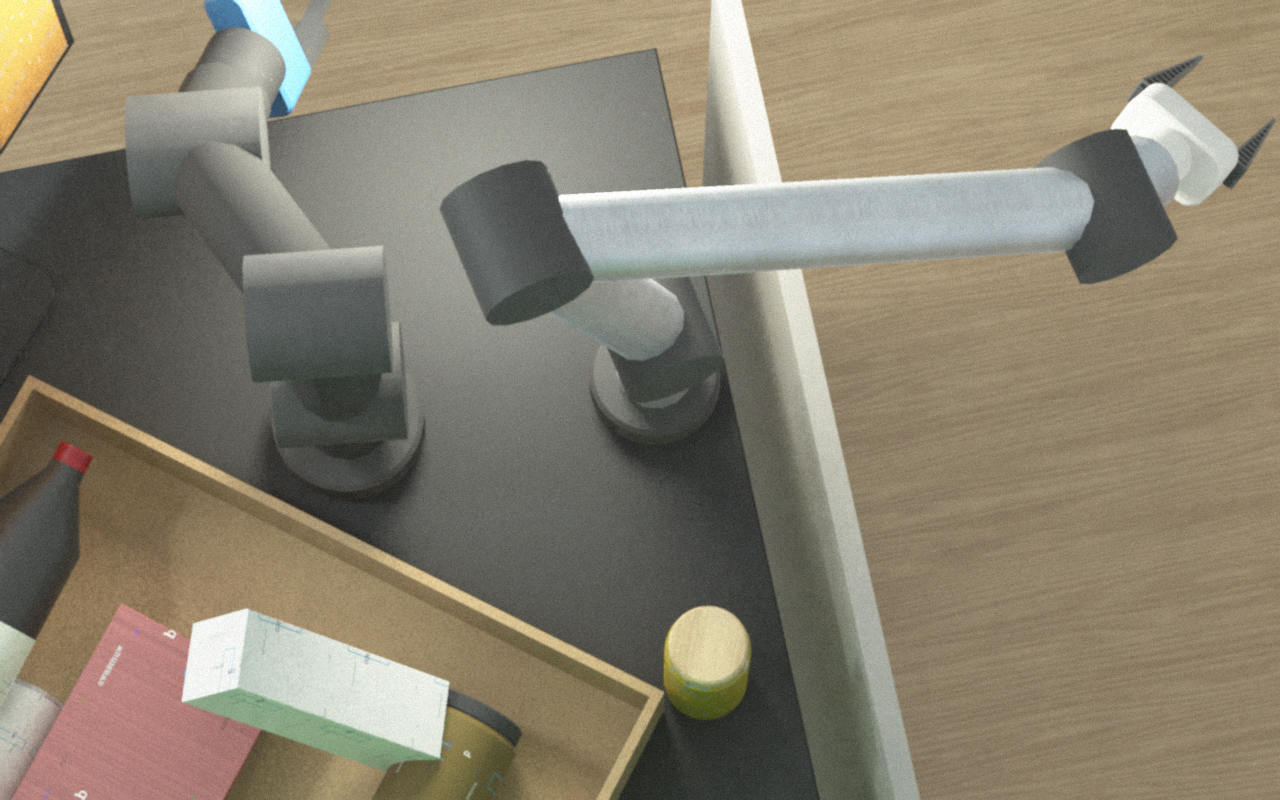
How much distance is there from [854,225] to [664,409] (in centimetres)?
44.0

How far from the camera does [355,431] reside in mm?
3355

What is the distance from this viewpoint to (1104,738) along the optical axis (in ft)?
14.352

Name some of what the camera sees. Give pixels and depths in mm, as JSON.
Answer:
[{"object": "box", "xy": [314, 690], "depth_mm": 3258}]

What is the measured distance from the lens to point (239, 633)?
3227 millimetres

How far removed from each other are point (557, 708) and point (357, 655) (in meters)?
0.220

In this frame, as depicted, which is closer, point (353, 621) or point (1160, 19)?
point (353, 621)

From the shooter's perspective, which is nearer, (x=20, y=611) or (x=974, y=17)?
(x=20, y=611)

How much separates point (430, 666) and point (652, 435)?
27.2 centimetres

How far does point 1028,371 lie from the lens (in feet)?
14.723

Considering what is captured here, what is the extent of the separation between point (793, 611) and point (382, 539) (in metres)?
0.587

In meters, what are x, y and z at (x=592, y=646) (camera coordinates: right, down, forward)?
(-0.040, 0.208, 3.457)

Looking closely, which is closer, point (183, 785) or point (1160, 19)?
point (183, 785)

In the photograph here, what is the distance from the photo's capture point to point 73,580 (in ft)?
11.382

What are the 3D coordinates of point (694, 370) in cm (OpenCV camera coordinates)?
(4.5, -2.4, 335.4)

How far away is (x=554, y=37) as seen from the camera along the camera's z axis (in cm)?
459.5

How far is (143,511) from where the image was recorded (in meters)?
3.486

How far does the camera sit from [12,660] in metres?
3.343
